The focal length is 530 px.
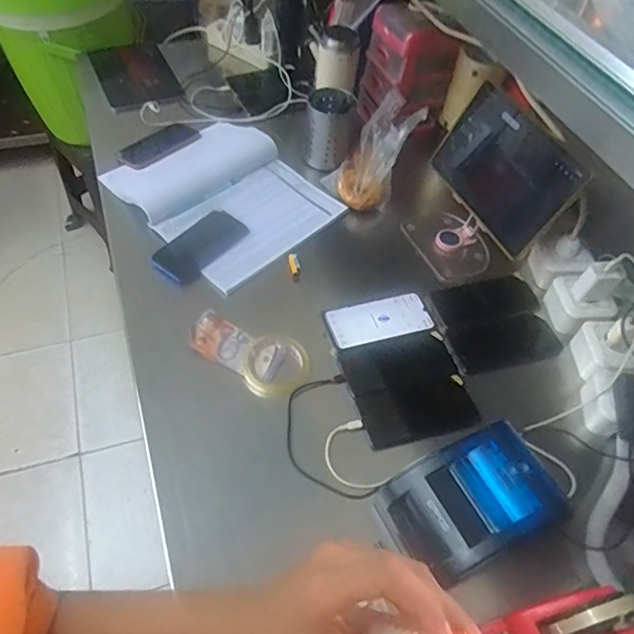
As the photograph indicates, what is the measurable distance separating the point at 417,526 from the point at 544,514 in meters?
0.135

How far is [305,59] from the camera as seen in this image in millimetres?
1227

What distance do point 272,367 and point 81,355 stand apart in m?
1.001

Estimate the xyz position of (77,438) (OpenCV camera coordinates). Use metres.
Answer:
(-0.648, 0.328, 1.398)

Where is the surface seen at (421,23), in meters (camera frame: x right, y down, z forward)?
(0.191, -0.543, 0.991)

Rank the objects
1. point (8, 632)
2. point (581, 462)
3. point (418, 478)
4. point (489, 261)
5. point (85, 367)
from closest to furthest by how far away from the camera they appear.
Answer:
point (8, 632)
point (418, 478)
point (581, 462)
point (489, 261)
point (85, 367)

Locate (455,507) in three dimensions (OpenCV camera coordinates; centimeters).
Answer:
(15.2, 21.1, 59.8)

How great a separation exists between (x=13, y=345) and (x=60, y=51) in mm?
820

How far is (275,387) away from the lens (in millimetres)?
750

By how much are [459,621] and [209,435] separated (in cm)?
47.4

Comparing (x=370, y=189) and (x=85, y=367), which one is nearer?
(x=370, y=189)

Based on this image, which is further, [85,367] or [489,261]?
[85,367]

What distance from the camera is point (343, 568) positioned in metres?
0.277

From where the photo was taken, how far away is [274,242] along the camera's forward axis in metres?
0.913

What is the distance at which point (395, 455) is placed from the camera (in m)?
0.711

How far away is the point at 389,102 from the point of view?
0.992 m

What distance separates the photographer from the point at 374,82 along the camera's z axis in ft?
3.686

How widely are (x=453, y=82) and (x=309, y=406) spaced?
29.05 inches

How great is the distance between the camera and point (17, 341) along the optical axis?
151.6 centimetres

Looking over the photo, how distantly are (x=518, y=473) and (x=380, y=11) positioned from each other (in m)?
0.890

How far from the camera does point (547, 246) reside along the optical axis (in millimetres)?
898

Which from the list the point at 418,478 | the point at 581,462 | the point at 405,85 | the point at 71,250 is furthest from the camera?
the point at 71,250

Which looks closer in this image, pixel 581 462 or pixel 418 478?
pixel 418 478
